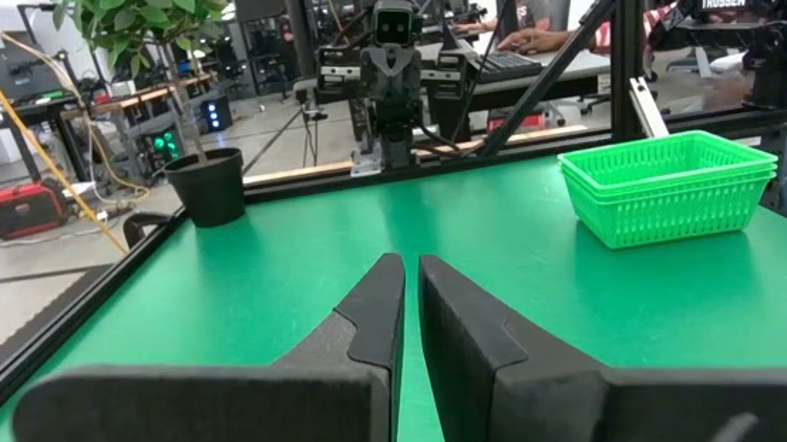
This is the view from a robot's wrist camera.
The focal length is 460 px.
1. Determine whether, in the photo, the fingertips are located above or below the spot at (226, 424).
Above.
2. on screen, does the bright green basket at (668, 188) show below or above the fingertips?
Above.
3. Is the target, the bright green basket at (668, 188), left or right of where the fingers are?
right
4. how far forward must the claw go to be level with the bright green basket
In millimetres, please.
299 millimeters.
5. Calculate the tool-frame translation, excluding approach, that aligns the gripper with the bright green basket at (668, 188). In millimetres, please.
Right by 265 millimeters, down by 75 millimeters.
